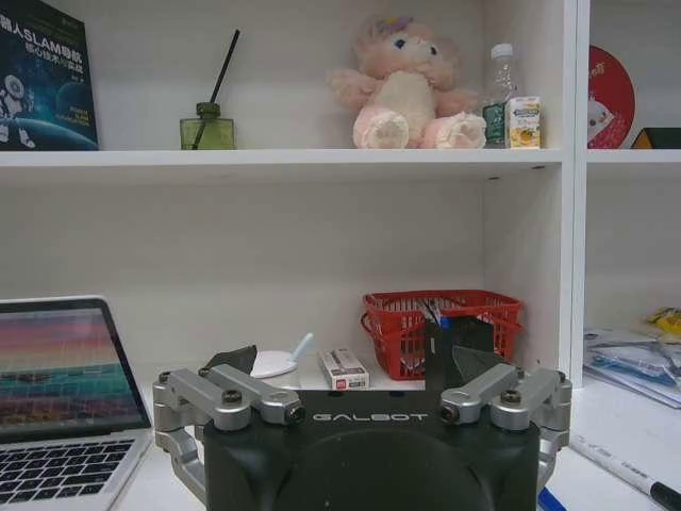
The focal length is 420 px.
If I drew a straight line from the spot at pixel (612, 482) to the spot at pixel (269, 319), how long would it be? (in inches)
22.0 inches
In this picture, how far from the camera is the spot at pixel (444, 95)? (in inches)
27.5 inches
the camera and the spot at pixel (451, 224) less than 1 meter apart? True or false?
True
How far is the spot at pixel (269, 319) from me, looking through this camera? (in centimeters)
78.2 centimeters
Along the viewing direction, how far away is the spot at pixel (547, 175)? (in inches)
24.0 inches
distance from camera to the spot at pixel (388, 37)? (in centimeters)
69.4 centimeters
